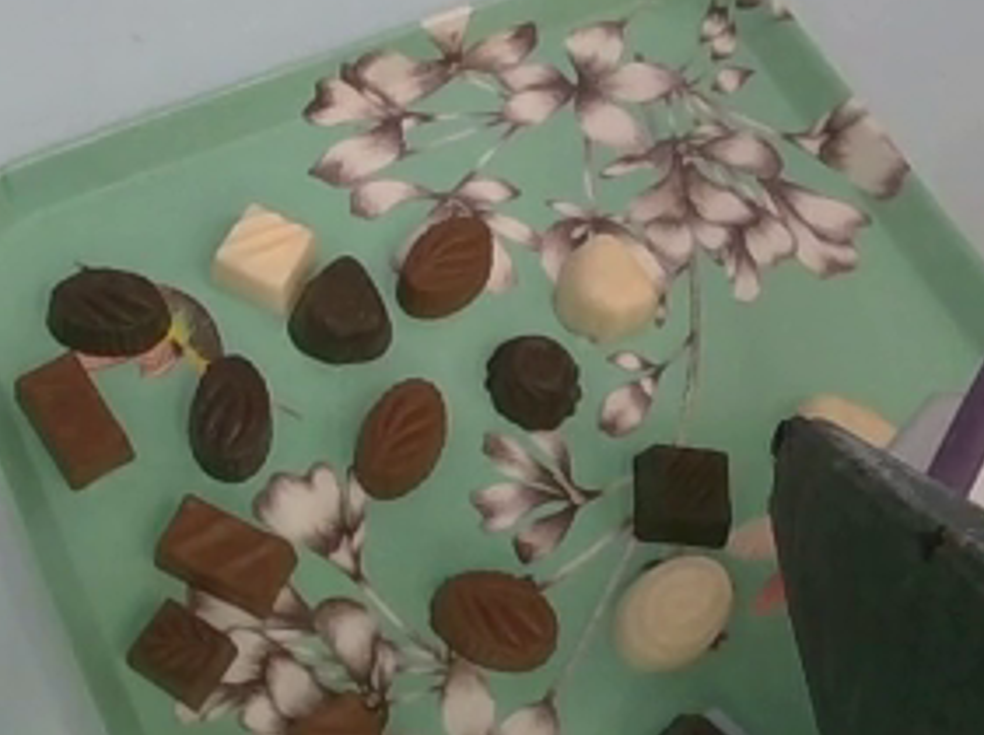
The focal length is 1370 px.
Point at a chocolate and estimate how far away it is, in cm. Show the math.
Pixel: (54, 393)
Edge pixels: (40, 368), (104, 472)
Apparent span = √((104 − 40)² + (472 − 368)²) = 122 px
Physical span ≈ 3.5 cm
Depth = focal length × physical span / apparent span = 1370 × 3.5 / 122 = 39.3 cm
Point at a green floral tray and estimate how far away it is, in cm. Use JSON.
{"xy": [646, 96], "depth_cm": 47.7}
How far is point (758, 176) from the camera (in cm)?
46.6
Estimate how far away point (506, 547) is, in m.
0.39
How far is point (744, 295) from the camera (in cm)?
44.2
